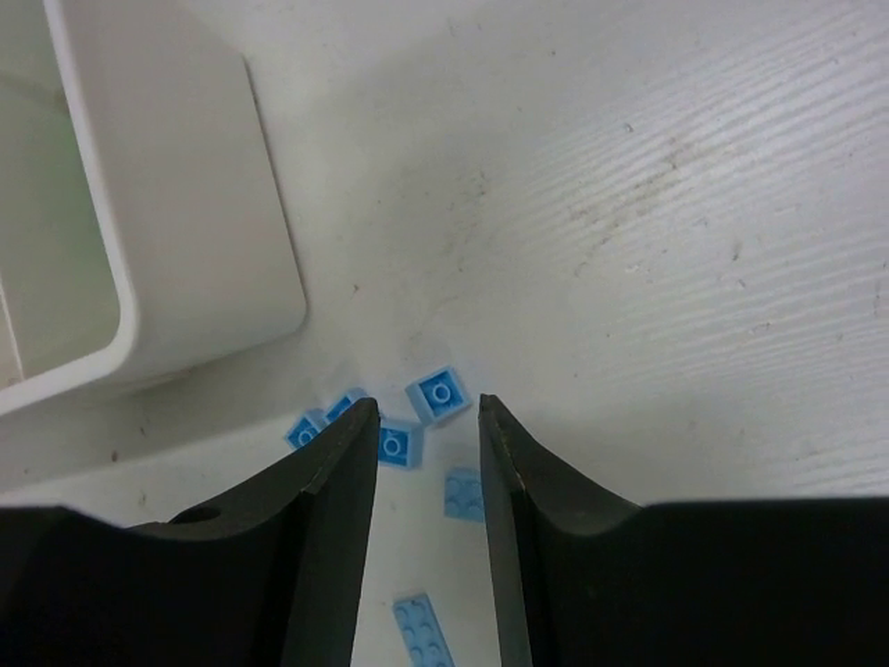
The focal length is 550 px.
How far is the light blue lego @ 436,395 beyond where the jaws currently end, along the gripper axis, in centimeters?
3 centimeters more.
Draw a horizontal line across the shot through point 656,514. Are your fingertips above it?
Yes.
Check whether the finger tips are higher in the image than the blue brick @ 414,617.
Yes.
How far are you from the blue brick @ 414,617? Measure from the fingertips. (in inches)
Around 4 inches, I'd say.
